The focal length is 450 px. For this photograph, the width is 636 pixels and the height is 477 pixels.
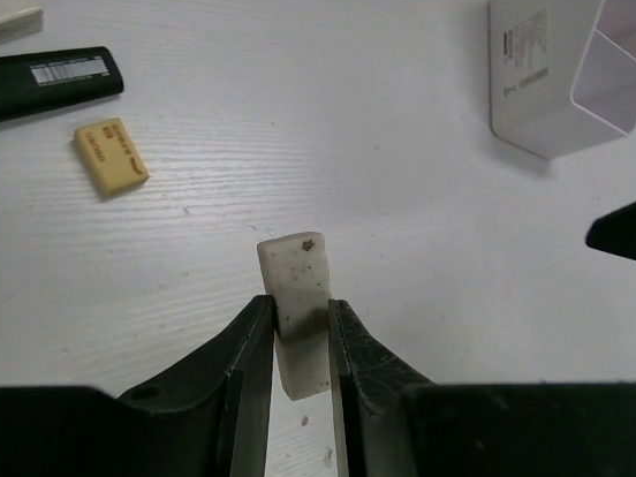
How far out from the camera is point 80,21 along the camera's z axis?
0.761ft

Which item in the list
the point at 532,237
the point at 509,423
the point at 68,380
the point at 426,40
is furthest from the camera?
the point at 532,237

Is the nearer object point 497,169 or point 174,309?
point 174,309

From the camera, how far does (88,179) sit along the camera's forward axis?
22.0 cm

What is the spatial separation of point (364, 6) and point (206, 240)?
0.718ft

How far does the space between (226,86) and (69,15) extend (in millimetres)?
84

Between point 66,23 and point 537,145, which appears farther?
point 537,145

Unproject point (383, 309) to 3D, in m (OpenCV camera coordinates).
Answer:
(0.043, 0.047, 0.299)

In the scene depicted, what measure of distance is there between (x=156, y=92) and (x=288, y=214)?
3.90 inches

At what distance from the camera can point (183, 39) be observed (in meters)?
0.260

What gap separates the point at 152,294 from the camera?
0.226 metres

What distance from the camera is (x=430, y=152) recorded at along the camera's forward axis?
0.349 m

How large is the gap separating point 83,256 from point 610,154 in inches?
20.96

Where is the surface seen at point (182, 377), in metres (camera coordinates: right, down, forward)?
(-0.025, 0.025, 0.081)

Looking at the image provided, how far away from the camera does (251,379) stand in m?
0.104

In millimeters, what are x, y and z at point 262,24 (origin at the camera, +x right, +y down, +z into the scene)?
(-35, -135, 289)

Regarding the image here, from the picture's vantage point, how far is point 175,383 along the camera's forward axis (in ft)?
0.257

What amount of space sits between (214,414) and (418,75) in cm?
34.0

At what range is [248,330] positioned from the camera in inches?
4.39

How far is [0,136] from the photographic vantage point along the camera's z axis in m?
0.204

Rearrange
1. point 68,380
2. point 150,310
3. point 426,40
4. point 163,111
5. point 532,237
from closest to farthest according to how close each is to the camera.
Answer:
1. point 68,380
2. point 150,310
3. point 163,111
4. point 426,40
5. point 532,237

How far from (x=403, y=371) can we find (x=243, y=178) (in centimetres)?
19.8

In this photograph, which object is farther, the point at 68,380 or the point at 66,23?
the point at 66,23
